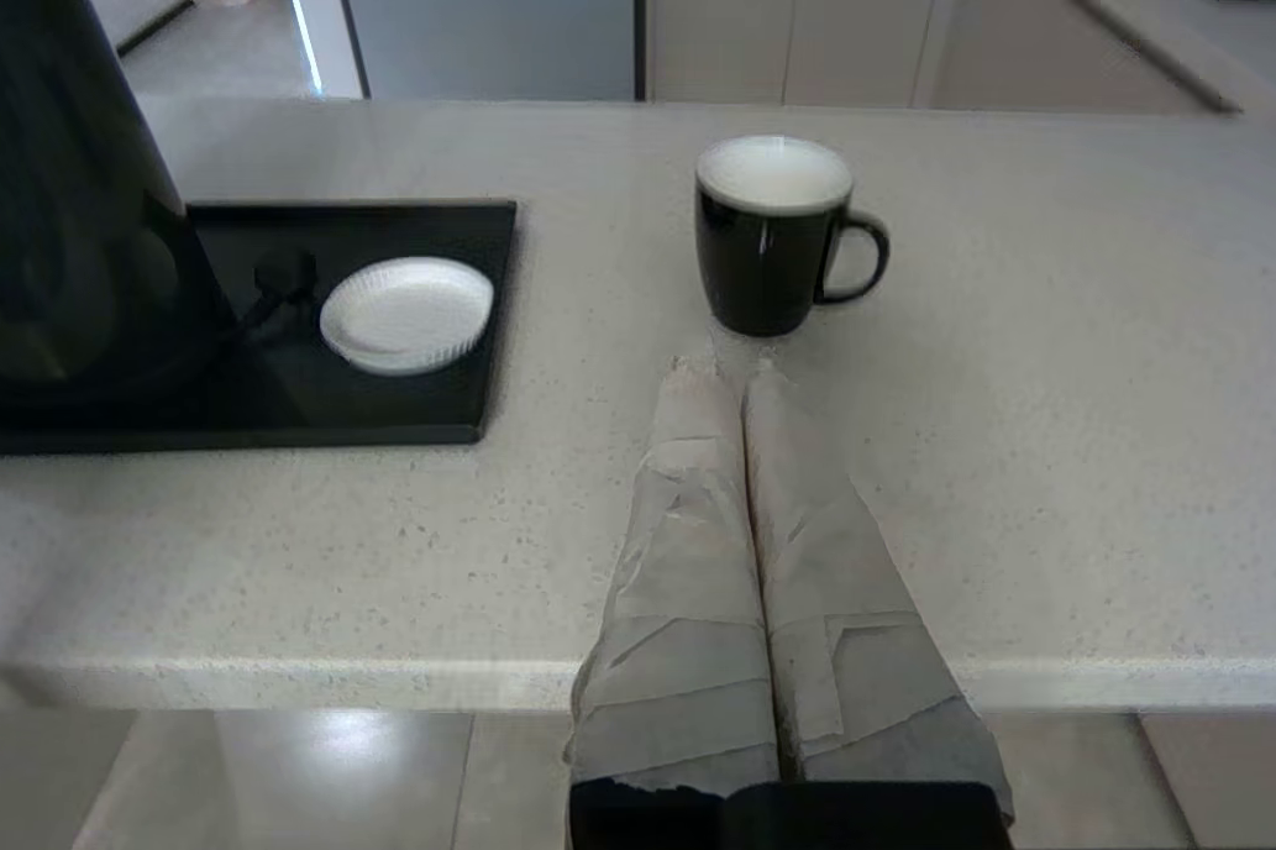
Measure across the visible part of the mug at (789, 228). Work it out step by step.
Real size ≈ 10.9 cm
Endpoints: (774, 136), (804, 320)
Size in the image = sqrt((804 - 774)^2 + (320 - 136)^2) = 186 px
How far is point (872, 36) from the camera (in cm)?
175.5
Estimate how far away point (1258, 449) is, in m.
0.439
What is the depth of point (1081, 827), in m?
1.153
